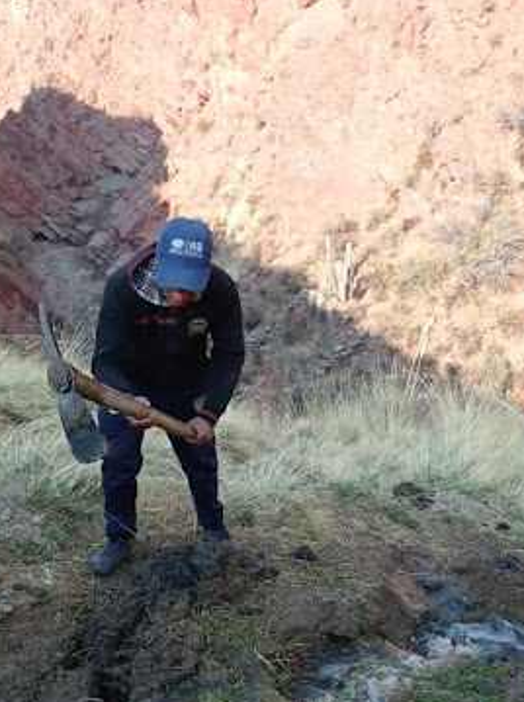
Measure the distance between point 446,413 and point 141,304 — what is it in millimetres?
4234

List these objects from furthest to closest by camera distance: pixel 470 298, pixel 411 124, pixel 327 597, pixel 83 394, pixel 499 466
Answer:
pixel 411 124
pixel 470 298
pixel 499 466
pixel 327 597
pixel 83 394

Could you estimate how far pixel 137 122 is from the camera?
2187 centimetres

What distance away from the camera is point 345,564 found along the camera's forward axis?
13.0ft

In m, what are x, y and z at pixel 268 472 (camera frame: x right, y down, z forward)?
(0.04, 0.79, 5.15)

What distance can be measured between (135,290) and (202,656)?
1.48m

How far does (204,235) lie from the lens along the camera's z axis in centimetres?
311

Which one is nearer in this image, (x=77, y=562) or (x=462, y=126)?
(x=77, y=562)

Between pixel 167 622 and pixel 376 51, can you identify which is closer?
pixel 167 622

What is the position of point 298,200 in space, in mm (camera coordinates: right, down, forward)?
(676, -2825, 15775)

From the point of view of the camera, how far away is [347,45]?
54.2 ft

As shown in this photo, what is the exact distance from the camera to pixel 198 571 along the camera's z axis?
3.45m

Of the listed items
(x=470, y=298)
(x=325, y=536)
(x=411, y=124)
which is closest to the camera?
(x=325, y=536)

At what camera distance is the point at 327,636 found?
3316 mm

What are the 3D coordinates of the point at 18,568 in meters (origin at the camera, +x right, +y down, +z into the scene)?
(-1.15, 1.02, 3.63)

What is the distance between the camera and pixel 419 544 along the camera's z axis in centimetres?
452

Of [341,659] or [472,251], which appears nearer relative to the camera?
[341,659]

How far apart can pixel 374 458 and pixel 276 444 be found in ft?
2.78

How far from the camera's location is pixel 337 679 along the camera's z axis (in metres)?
3.05

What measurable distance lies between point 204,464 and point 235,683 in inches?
44.9

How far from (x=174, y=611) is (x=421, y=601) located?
1408 millimetres

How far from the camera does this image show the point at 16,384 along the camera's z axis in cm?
668

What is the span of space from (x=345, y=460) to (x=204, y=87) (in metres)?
15.7
